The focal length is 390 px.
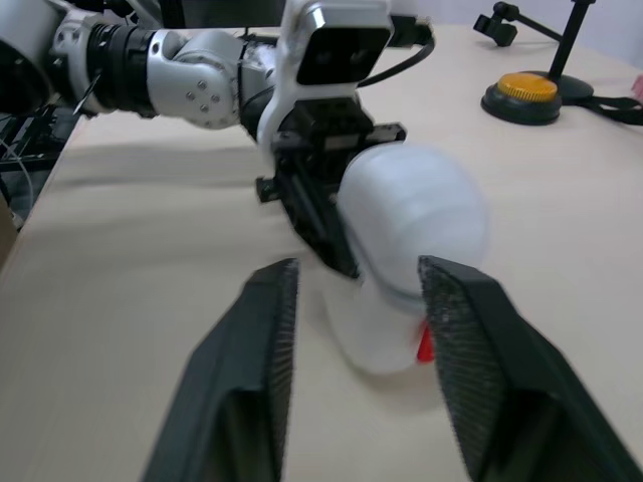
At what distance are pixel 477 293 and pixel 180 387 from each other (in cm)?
5.6

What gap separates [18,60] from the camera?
0.242m

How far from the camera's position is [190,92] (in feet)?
0.883

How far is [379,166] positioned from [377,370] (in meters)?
0.093

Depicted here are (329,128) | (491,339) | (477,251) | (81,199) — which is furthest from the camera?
(81,199)

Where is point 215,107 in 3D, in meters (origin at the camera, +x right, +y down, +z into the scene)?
(-0.075, -0.094, 0.272)

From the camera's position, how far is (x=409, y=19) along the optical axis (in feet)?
0.709

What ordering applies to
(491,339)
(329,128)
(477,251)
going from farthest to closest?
(329,128) > (477,251) > (491,339)

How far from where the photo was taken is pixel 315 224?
0.174 metres

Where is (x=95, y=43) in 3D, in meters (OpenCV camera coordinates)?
(-0.150, -0.132, 0.255)

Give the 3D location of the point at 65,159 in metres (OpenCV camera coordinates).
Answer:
(-0.233, -0.076, 0.351)

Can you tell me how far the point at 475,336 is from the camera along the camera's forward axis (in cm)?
6.9

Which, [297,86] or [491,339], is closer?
[491,339]

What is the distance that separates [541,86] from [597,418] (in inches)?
18.21

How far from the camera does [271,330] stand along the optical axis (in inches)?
2.66

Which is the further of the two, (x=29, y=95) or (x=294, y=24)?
(x=29, y=95)

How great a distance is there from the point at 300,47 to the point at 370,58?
1.44 inches

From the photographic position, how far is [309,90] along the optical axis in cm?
20.9

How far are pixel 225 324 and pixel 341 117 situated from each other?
16.0cm

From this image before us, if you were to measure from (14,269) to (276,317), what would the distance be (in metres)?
0.266

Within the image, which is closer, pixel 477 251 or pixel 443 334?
pixel 443 334

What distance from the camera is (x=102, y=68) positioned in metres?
0.260

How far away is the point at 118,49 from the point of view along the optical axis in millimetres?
255
